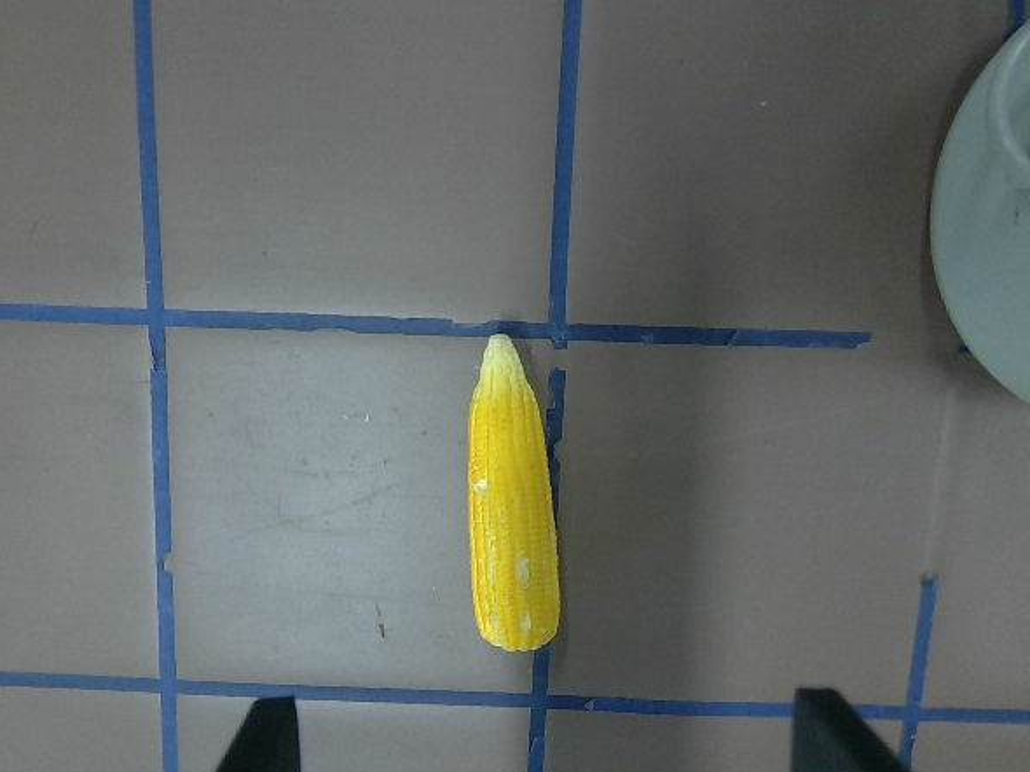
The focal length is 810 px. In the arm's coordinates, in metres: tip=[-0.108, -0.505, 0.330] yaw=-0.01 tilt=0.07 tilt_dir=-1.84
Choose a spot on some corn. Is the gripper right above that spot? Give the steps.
Corn: pixel (515, 589)
Going straight down, the gripper lands at: (508, 433)
Offset right in the image ≈ 0.004 m
Offset up in the image ≈ -0.088 m
Image right, in the arm's axes = (cos(yaw), sin(yaw)) = (cos(-0.01), sin(-0.01)) = (1.000, -0.010)
Image up, in the arm's axes = (-sin(yaw), cos(yaw)) = (0.010, 1.000)
Move = offset right · image right + offset up · image up = 0.004 · (1.000, -0.010) + (-0.088) · (0.010, 1.000) = (0.003, -0.088) m
New position = tip + move = (-0.108, -0.505) + (0.003, -0.088) = (-0.105, -0.593) m
Length of the move = √(0.003² + (-0.088)²) = 0.088 m
Lined up (within 0.02 m)? 0.088 ≥ 0.02, so no
